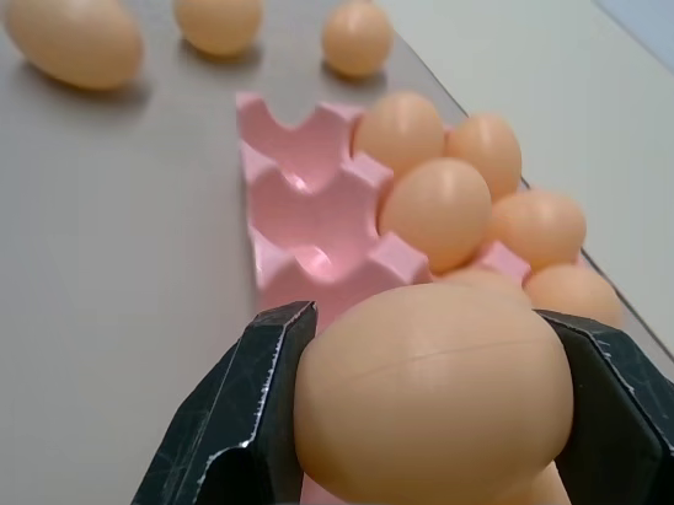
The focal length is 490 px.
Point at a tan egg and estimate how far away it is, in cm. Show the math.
Pixel: (436, 396)
Edge pixels: (294, 401), (572, 401)
Span in the image = 572 − 294 = 278 px
Physical span ≈ 4.4 cm
Depth = focal length × physical span ÷ span in the image = 490 × 4.4 ÷ 278 = 7.8 cm
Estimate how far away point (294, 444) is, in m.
0.077
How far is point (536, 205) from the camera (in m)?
0.200
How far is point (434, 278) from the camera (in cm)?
18.0
